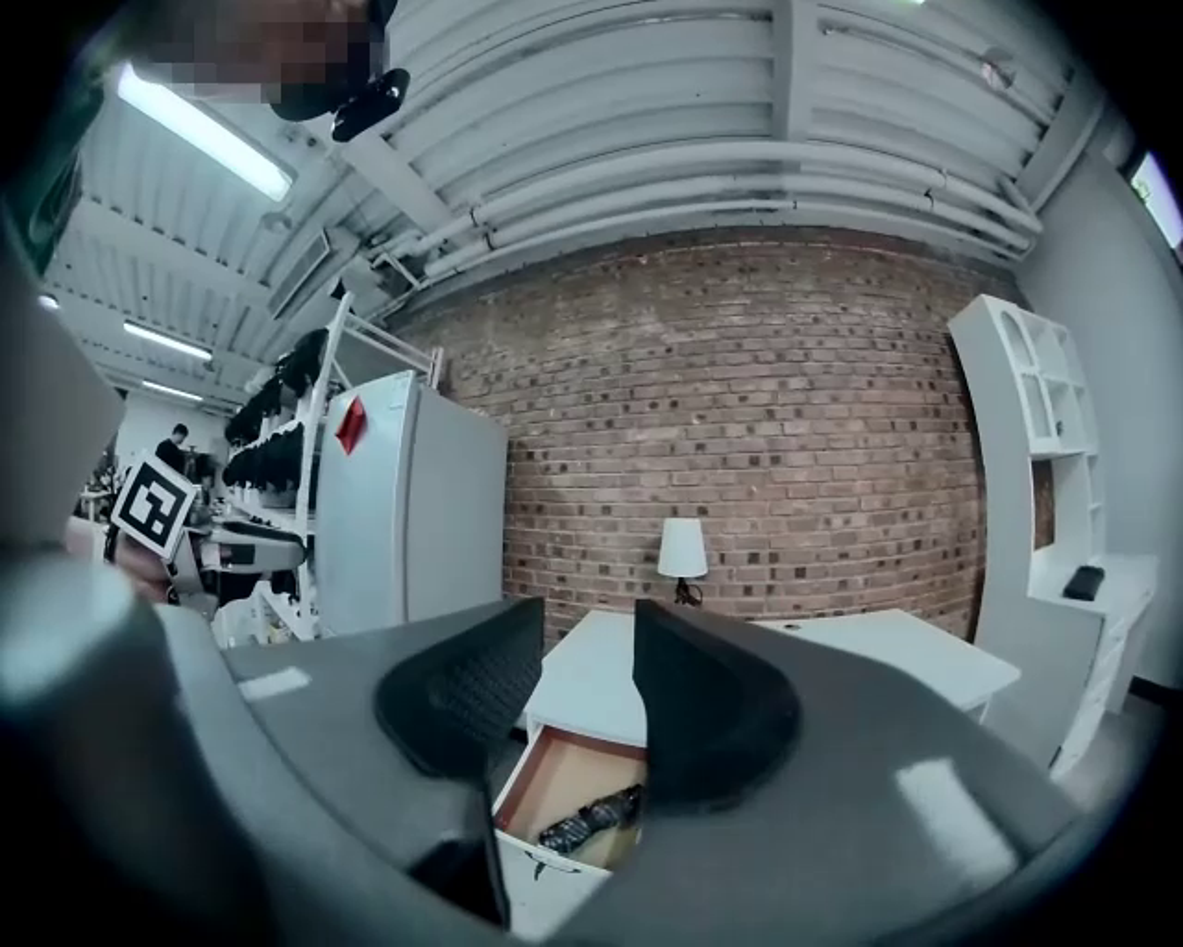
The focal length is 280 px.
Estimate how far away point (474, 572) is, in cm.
94.5
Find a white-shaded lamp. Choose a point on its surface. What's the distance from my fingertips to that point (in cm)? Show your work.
Where the fingertips would meet: at (570, 596), depth ≈ 10.7 cm
White-shaded lamp: at (684, 553), depth ≈ 80.2 cm
Ahead = object depth - fingertip depth = 80.2 - 10.7 = 69.5 cm
Right of the fingertips ≈ 30.0 cm
Down from the fingertips ≈ 21.9 cm
Total distance = √(ahead² + right² + down²) = √(69.5² + 30.0² + 21.9²) = 78.8 cm
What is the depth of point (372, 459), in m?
0.691
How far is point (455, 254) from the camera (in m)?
1.253
